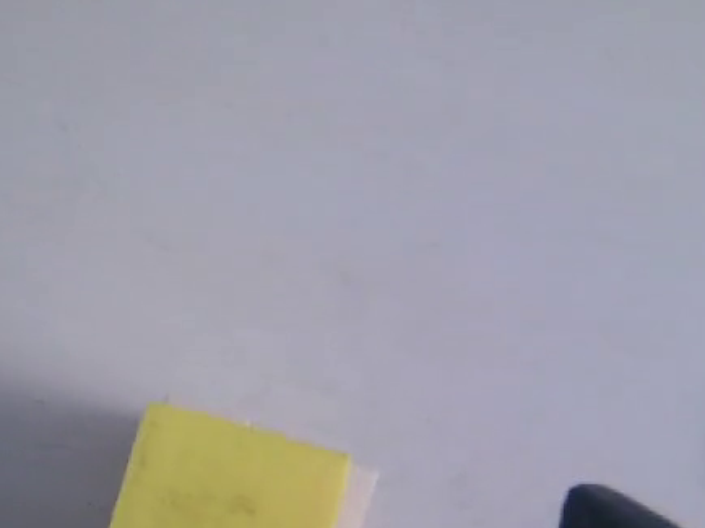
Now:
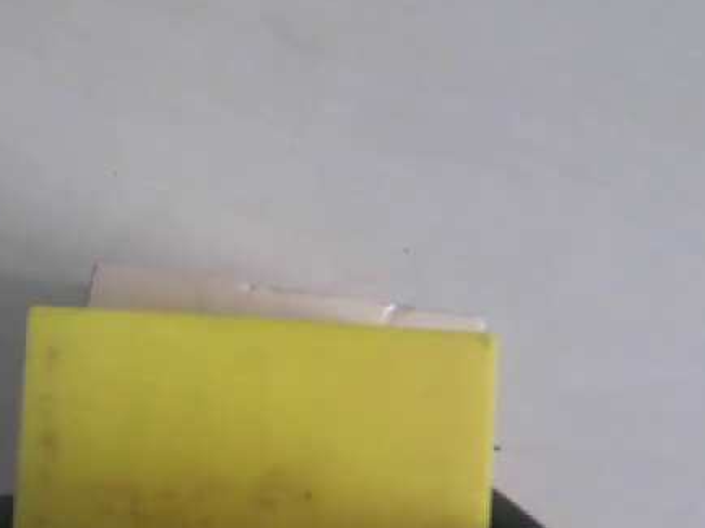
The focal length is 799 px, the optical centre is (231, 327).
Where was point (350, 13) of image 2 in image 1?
[383, 262]
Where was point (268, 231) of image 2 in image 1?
[333, 397]
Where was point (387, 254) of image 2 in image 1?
[413, 414]
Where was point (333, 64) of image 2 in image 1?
[374, 292]
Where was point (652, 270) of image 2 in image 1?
[591, 428]
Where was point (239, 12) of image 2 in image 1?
[313, 260]
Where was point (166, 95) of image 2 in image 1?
[266, 309]
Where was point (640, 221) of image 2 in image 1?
[581, 396]
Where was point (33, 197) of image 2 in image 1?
[178, 373]
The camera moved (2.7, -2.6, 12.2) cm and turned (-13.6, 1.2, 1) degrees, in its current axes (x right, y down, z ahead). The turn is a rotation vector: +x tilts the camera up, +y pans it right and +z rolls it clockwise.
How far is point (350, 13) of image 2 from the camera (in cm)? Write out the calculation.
Match in image 1: (383, 262)
Lens distortion: small
Without the rotation = (383, 262) rotated by (13.6, -1.2, -1) degrees = (370, 61)
Parallax in y = 61 - 13 = 48 px
Pixels from centre = 61 - 327 = -266 px
Depth = (focal length * move down - pixels from centre * move ahead) / parallax = (799 * (-2.6) - (-266) * 12.2) / 48 = (-2077.4 - (-3245.2)) / 48 = 1167.8 / 48 = 24.3 cm
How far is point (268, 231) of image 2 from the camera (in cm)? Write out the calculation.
Match in image 1: (333, 397)
Lens distortion: small
Without the rotation = (333, 397) rotated by (13.6, -1.2, -1) degrees = (316, 205)
Parallax in x = 316 - 268 = 48 px
Pixels from centre = 316 - 231 = 85 px
Depth = (focal length * move right - pixels from centre * move ahead) / parallax = (799 * 2.7 - 85 * 12.2) / 48 = (2157.3 - 1037) / 48 = 1120.3 / 48 = 23.3 cm
